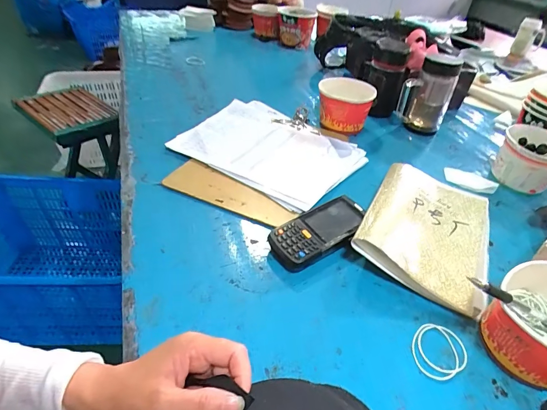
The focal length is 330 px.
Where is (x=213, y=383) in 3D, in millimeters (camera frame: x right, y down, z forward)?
(-46, 138, 263)

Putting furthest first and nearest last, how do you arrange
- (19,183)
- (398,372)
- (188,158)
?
(19,183) → (188,158) → (398,372)

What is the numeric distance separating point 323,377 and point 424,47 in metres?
0.700

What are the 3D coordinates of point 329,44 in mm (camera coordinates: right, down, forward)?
(143, -408, 837)

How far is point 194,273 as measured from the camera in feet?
1.374

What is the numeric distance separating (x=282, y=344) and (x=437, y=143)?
547mm

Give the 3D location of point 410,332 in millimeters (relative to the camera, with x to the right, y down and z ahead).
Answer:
(154, 144, 363)

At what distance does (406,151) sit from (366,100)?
12.9cm

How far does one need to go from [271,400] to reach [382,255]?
205 mm

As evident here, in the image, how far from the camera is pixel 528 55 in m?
1.202

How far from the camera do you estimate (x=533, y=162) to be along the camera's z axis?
1.681 ft

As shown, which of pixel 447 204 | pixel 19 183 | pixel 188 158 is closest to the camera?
pixel 447 204

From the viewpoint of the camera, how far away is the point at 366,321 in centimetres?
37.6

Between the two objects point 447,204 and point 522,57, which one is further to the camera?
point 522,57

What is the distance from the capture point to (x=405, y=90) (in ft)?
2.136

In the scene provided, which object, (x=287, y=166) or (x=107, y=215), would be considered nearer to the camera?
(x=287, y=166)

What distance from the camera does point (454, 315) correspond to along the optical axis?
378mm

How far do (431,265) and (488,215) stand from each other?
179 millimetres

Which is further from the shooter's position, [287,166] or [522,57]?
[522,57]

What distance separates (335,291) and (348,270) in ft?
0.123

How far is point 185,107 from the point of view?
772mm

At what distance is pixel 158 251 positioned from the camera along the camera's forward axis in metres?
0.440

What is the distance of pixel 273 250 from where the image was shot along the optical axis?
439mm
